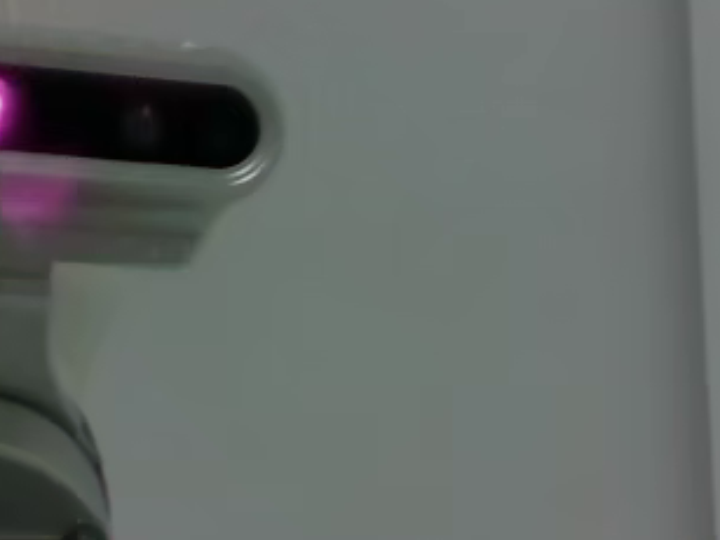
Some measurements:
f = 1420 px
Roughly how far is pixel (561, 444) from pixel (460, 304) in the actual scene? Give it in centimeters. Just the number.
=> 10
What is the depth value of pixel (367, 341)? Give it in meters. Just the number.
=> 0.77
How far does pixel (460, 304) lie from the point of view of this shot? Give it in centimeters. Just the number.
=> 78
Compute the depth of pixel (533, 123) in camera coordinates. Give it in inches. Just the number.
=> 31
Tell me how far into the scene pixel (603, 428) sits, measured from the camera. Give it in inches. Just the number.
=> 32
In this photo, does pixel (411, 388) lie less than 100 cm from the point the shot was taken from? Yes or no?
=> yes
